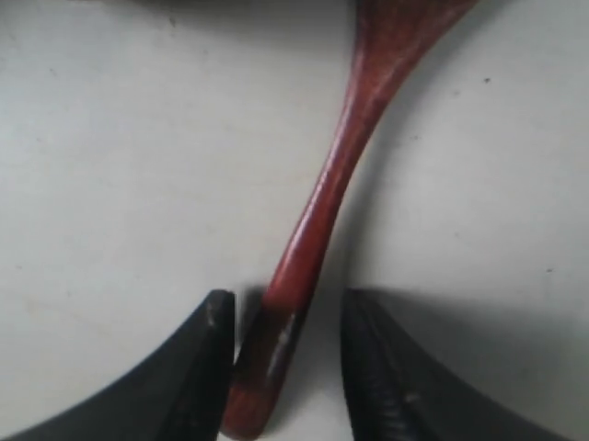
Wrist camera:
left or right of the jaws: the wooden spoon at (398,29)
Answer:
right
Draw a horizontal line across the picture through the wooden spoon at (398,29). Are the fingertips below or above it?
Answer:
below
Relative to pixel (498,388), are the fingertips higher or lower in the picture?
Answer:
higher
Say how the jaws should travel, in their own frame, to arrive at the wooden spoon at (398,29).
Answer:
2.4 cm right, 7.2 cm up and 0.8 cm forward
